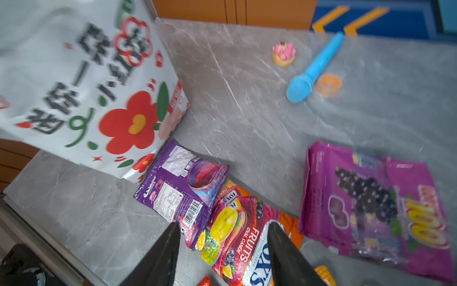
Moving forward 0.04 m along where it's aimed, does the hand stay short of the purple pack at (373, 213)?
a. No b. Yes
b.
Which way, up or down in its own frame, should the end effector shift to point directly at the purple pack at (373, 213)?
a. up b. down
b.
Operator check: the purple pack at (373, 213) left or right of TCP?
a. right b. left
a.
